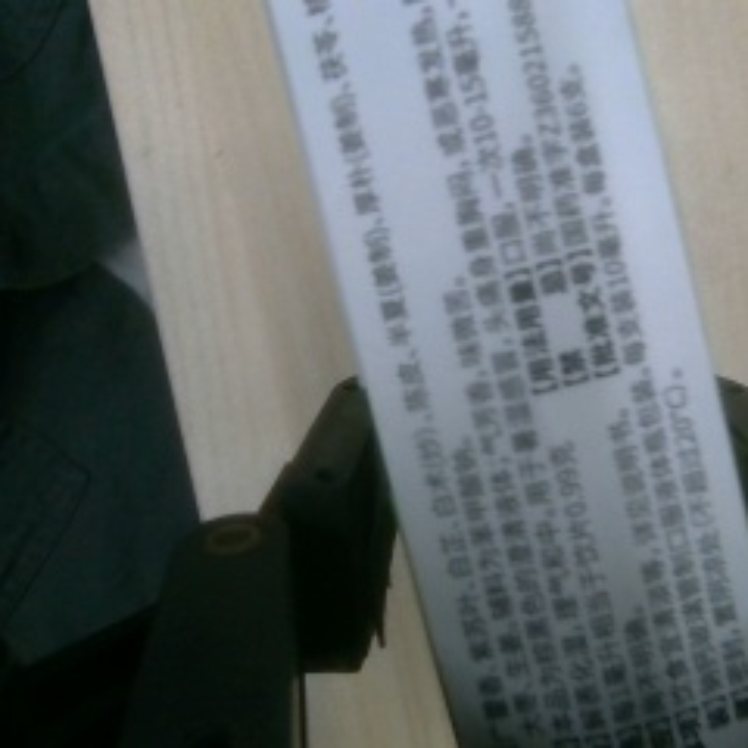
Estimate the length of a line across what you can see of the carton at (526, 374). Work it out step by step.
Real size ≈ 2.7 cm
Opposite edges: (371, 412), (701, 332)
Size in the image = sqrt((701 - 371)^2 + (412 - 332)^2) = 340 px
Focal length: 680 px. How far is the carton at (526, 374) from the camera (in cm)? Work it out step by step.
Distance from the camera = focal length * real size / size in the image = 680 * 2.7 / 340 = 5.4 cm
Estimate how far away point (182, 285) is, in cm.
14.5
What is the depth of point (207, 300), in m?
0.145
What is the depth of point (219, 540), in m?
0.071
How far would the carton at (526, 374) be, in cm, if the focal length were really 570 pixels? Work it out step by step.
Distance from the camera = focal length * real size / size in the image = 570 * 2.7 / 340 = 4.5 cm
